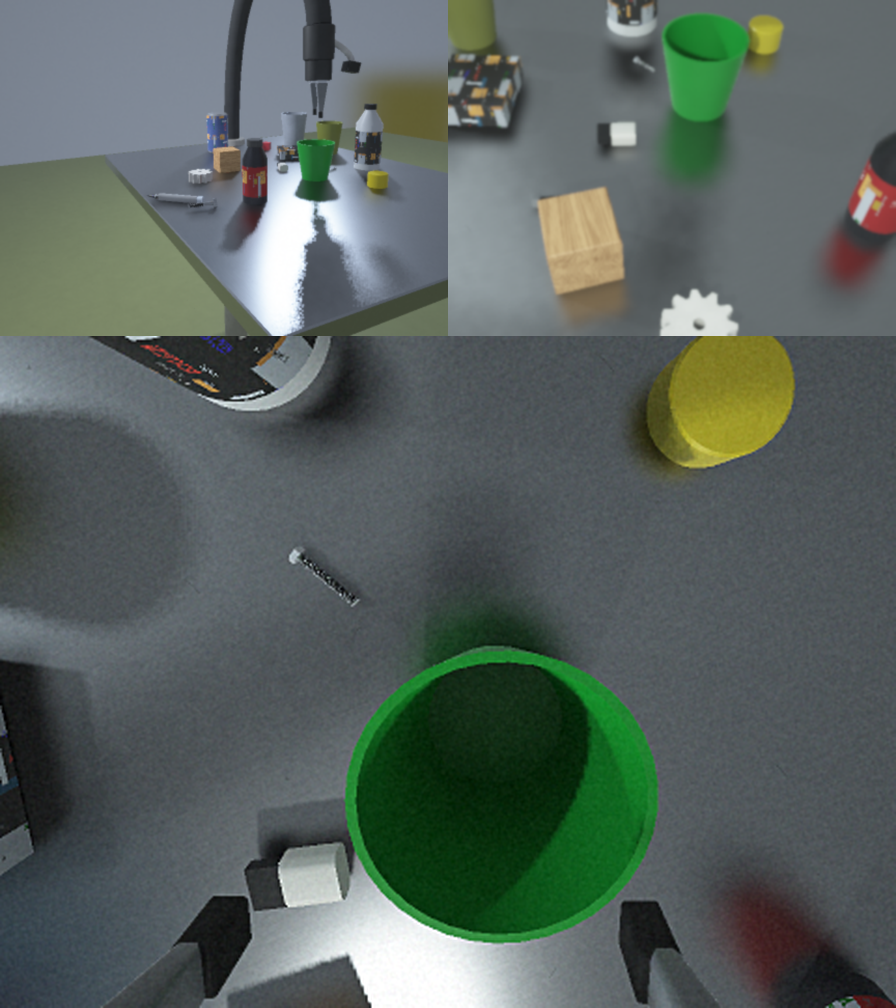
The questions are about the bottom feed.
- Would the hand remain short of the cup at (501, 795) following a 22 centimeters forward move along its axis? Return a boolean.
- false
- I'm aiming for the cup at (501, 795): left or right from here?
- right
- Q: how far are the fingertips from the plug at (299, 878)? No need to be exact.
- 16 centimeters
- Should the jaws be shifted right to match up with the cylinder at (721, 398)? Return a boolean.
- true
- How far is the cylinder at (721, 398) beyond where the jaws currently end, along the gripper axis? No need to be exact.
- 12 centimeters
